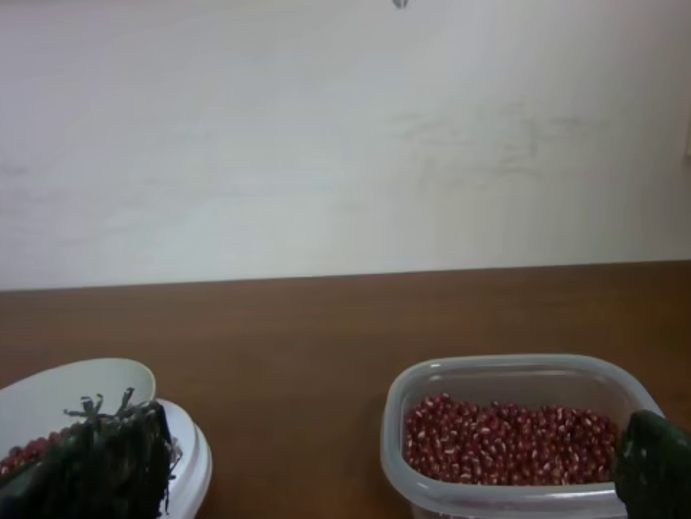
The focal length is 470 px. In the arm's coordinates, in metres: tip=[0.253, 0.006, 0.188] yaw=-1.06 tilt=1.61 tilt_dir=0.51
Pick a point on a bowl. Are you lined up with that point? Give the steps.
Bowl: at (19, 413)
Going straight down, the gripper lands: below the picture
Gap right in the picture ≈ -0.268 m
Gap up in the picture ≈ 0.173 m
Picture right, in the arm's axes = (cos(yaw), sin(yaw)) = (cos(-1.06), sin(-1.06)) = (0.489, -0.872)
Picture up, in the arm's axes = (-sin(yaw), cos(yaw)) = (0.872, 0.489)
Move = gap right × picture right + gap up × picture up = -0.268 × (0.489, -0.872) + 0.173 × (0.872, 0.489) = (0.020, 0.318) m
Target = tip + move = (0.253, 0.006) + (0.020, 0.318) = (0.273, 0.324) m
Distance to move = √(0.020² + 0.318²) = 0.319 m
Lined up (within 0.02 m)? 0.319 ≥ 0.02, so no
